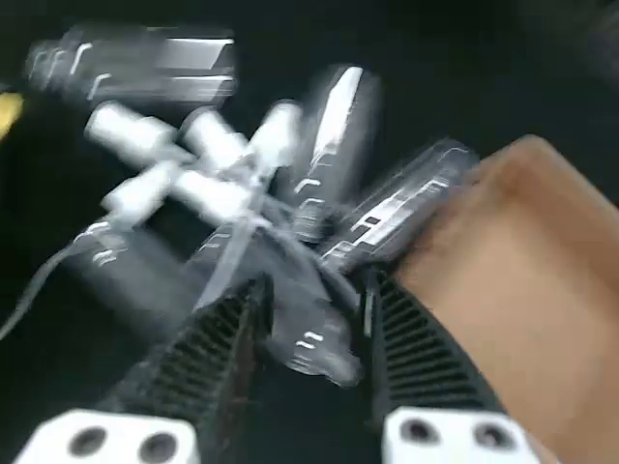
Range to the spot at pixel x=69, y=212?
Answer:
27.1 cm
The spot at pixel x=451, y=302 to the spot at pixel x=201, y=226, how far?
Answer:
19.9 cm
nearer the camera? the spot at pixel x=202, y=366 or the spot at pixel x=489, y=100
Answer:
the spot at pixel x=202, y=366
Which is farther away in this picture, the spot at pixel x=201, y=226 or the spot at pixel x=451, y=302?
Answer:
the spot at pixel x=451, y=302
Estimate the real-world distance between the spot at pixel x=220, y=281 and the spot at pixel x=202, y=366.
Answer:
18.0 cm
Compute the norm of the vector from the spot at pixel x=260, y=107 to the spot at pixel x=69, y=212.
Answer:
14.0 cm
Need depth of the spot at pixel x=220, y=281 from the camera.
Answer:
27.4 cm
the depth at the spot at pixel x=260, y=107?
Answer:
30.6 cm
